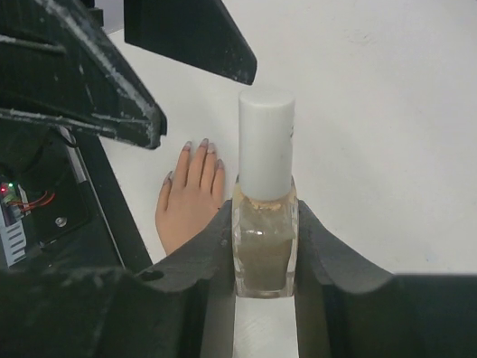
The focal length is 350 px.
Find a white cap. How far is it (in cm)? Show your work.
Pixel: (266, 138)
Edges: (266, 89), (266, 200)
Span in the image = 200 - 89 = 111 px
Real span ~ 3.3 cm
Depth = focal length * real span / span in the image = 350 * 3.3 / 111 = 10.4 cm
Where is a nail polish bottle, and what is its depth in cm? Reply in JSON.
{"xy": [266, 232], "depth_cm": 10.8}
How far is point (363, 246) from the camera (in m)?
0.448
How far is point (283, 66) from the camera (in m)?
0.596
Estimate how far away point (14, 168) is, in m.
0.410
